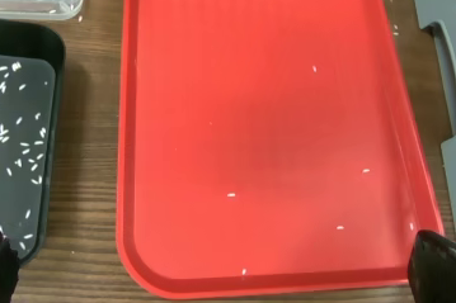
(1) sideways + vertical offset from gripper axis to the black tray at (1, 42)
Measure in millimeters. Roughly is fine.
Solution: Left by 172 millimetres / down by 28 millimetres.
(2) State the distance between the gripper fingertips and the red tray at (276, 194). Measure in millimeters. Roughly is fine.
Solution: 279 millimetres.
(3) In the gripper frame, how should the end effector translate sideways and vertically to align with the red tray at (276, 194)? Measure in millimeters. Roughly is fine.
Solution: Right by 57 millimetres / down by 159 millimetres.
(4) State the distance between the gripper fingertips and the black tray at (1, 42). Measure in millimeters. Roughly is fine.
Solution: 307 millimetres.
